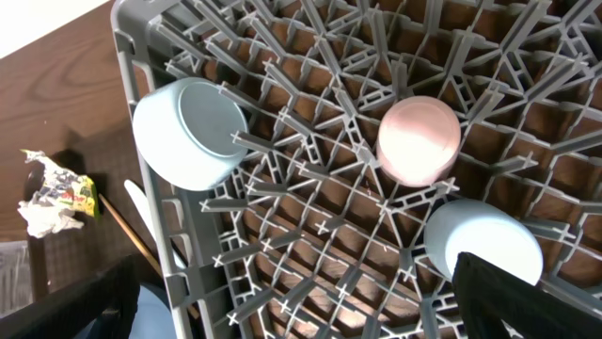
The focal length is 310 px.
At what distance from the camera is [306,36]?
37.0cm

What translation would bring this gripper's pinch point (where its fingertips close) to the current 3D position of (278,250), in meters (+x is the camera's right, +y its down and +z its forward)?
(-0.022, 0.062, 0.263)

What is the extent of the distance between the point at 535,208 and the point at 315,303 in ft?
0.781

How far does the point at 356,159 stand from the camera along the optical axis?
33.4 centimetres

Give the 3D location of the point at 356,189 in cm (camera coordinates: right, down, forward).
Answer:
(6.3, 2.3, 32.6)

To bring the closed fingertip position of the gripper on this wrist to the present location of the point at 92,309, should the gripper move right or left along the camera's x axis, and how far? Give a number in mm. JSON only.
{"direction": "left", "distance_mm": 46}

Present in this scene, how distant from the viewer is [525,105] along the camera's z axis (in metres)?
0.281

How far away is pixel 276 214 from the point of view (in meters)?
0.363

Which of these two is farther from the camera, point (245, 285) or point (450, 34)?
point (245, 285)

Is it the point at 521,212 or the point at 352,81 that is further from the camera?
the point at 352,81

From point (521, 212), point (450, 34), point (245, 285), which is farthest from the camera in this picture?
point (245, 285)

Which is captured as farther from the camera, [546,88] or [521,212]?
[521,212]

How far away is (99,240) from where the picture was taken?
0.451 m

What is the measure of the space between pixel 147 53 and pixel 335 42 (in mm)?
235

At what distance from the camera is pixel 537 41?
0.943 feet

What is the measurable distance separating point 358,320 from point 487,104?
9.62 inches

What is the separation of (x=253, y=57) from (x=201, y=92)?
4.50 inches

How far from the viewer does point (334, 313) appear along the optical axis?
0.325m

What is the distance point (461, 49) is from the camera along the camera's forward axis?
25.8cm

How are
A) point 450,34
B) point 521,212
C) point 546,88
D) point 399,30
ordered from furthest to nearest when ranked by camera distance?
1. point 399,30
2. point 450,34
3. point 521,212
4. point 546,88

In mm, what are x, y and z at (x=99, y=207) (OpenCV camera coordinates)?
(-300, 60, 457)

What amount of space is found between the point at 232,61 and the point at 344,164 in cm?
17.4

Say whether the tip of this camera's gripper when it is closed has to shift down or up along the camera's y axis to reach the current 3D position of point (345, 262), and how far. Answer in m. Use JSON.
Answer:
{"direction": "down", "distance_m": 0.066}

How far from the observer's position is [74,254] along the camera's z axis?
0.465m

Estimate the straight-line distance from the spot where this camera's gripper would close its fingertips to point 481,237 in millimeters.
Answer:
163

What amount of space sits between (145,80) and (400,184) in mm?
340

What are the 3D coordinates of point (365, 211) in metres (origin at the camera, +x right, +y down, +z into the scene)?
(0.072, 0.047, 0.328)
